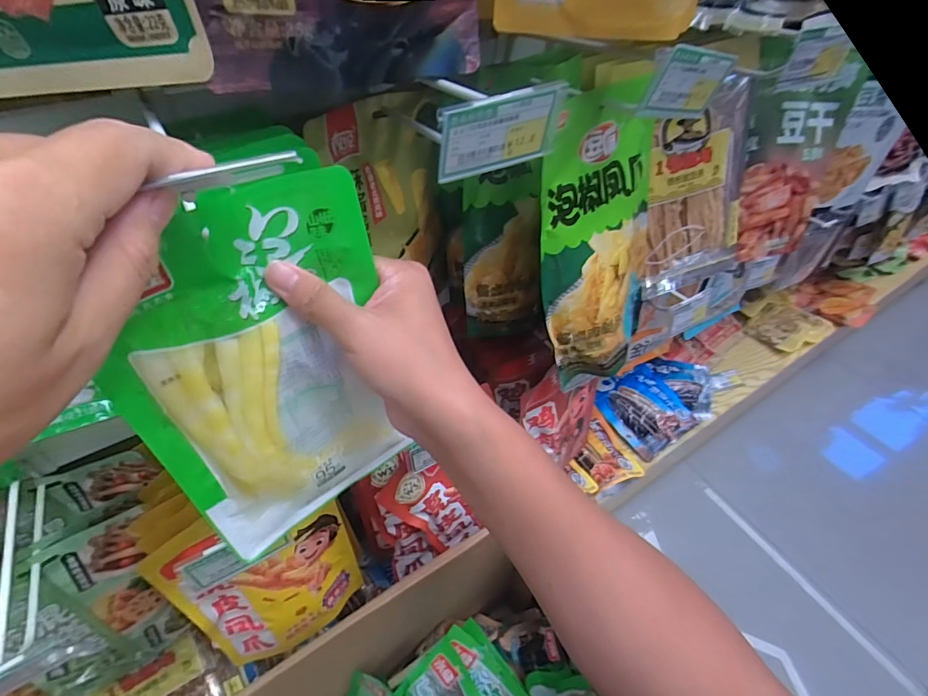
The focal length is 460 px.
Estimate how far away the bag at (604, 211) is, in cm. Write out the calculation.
Endpoints: (596, 91), (574, 385)
True span ≈ 28.0 cm
Apparent span = sqrt((596 - 574)^2 + (385 - 91)^2) = 295 px
Distance = focal length * true span / apparent span = 460 * 28.0 / 295 = 43.7 cm
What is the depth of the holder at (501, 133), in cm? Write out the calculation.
Endpoints: (438, 181), (566, 85)
True span ≈ 9.0 cm
Apparent span = sqrt((566 - 438)^2 + (181 - 85)^2) = 160 px
Distance = focal length * true span / apparent span = 460 * 9.0 / 160 = 25.9 cm
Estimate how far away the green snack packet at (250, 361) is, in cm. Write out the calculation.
Endpoints: (96, 384), (355, 191)
True span ≈ 19.8 cm
Apparent span = sqrt((355 - 96)^2 + (384 - 191)^2) = 323 px
Distance = focal length * true span / apparent span = 460 * 19.8 / 323 = 28.2 cm
